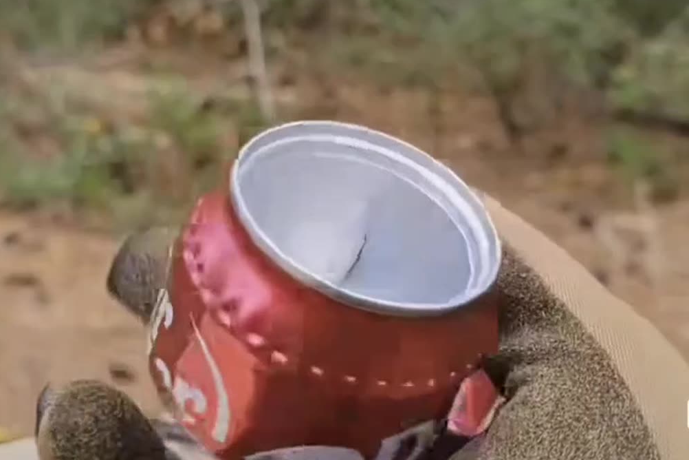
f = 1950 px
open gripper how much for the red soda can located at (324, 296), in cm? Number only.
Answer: 6.7
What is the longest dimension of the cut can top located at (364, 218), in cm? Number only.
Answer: 5.6
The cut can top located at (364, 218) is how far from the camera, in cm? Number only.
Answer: 38.7
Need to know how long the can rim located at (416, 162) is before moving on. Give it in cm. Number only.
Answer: 5.3
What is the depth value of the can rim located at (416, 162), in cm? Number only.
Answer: 38.2
